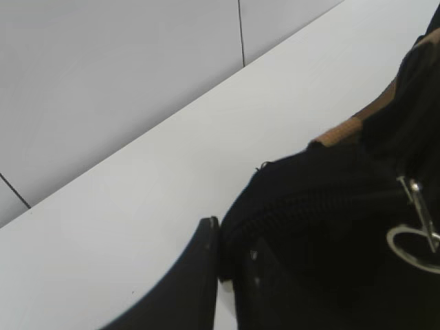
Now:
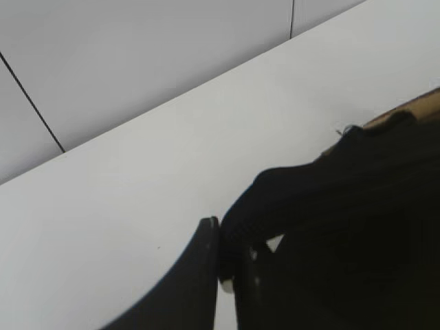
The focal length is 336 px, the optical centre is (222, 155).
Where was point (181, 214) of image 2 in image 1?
[155, 255]
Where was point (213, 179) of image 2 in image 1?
[184, 214]
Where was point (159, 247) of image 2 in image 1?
[136, 293]
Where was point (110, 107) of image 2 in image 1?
[73, 155]
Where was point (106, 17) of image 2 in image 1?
[59, 70]
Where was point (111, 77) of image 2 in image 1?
[71, 126]
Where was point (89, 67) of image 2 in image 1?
[47, 119]
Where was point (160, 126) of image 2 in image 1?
[126, 167]
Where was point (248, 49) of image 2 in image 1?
[205, 81]
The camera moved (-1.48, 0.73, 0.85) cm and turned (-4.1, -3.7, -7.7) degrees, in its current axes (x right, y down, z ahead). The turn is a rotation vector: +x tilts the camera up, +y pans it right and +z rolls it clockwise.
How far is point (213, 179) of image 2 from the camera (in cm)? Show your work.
Same point in image 1: (184, 214)
Lens distortion: small
Without the rotation = (184, 214) rotated by (4.1, 3.7, 7.7) degrees = (200, 185)
Shift in x = 200 − 213 = -13 px
Pixels from centre = 200 − 222 = -22 px
Depth = (focal length × move right − pixels from centre × move ahead) ÷ shift = (336 × (-1.48) − (-22) × 0.85) ÷ (-13) = (-497.28 − (-18.7)) ÷ (-13) = -478.58 ÷ (-13) = 36.8 cm
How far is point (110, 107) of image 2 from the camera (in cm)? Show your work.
Same point in image 1: (73, 155)
Lens distortion: small
Without the rotation = (73, 155) rotated by (4.1, 3.7, 7.7) degrees = (101, 113)
Shift in x = 101 − 110 = -9 px, too small to triangulate
Depth by eye ≈ 46.0 cm
